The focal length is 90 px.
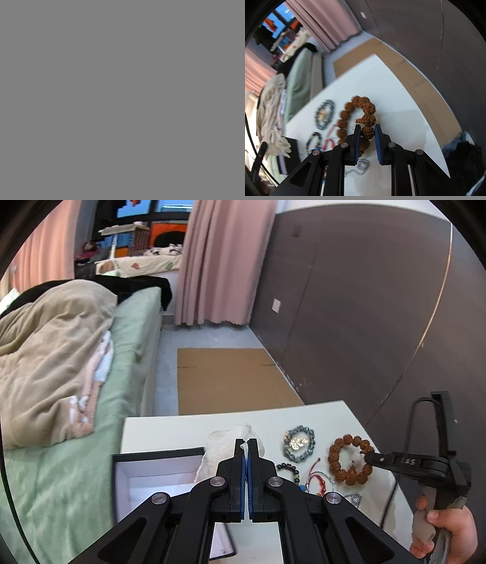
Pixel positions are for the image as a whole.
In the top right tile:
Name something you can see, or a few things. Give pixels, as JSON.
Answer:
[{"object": "silver chain", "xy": [362, 165]}]

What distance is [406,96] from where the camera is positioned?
0.464ft

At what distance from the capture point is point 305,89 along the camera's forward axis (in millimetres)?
561

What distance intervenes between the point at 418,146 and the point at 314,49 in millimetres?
1424

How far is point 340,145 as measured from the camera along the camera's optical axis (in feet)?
0.235

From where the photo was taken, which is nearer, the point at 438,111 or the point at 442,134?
the point at 442,134

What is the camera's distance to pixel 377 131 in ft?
0.325

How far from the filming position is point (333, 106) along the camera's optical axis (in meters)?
0.198

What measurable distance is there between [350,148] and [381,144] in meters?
0.028

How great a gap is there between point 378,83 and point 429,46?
453mm

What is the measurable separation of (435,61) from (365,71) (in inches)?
18.14

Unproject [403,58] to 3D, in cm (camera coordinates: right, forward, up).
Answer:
(32.3, 71.3, 40.2)

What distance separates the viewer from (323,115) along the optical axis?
0.656 feet

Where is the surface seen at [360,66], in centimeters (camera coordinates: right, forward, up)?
(-1.5, 21.1, 8.9)

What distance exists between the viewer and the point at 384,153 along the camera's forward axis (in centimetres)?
6.8

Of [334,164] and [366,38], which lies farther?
[366,38]

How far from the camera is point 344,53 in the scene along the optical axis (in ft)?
3.693

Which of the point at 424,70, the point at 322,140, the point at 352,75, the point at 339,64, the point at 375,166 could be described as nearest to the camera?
the point at 375,166
